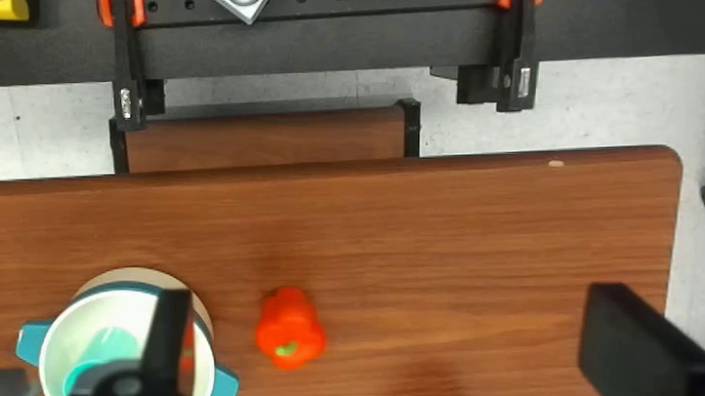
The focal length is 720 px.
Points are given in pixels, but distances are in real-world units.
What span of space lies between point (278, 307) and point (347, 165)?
0.12 meters

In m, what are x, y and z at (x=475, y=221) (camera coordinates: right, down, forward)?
(0.092, 0.019, 0.561)

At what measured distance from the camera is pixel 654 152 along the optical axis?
567 millimetres

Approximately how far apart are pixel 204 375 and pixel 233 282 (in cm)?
8.2

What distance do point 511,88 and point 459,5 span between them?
0.223 feet

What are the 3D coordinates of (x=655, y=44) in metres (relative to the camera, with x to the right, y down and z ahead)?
(0.213, -0.109, 0.548)

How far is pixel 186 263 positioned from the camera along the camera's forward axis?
1.780 feet

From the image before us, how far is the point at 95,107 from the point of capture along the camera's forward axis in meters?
1.28

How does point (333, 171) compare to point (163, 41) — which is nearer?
point (163, 41)

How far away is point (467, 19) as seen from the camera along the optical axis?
1.719ft

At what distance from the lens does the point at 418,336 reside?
583 mm

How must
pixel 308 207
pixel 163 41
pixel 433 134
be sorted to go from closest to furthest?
1. pixel 163 41
2. pixel 308 207
3. pixel 433 134

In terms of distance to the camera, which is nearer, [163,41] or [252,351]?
[163,41]

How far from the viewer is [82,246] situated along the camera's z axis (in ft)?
1.73

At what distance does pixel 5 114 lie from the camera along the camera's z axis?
126.2 centimetres

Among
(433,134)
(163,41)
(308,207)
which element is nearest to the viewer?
(163,41)

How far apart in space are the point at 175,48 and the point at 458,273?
0.900 ft

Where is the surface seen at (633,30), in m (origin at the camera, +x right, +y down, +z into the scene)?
(0.196, -0.118, 0.543)

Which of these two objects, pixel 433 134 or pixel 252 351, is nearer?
pixel 252 351

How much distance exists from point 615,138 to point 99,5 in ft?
3.69

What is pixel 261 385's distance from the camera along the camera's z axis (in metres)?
0.58

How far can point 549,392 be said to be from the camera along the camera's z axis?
611 mm

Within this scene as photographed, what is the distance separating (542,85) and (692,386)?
4.243 ft
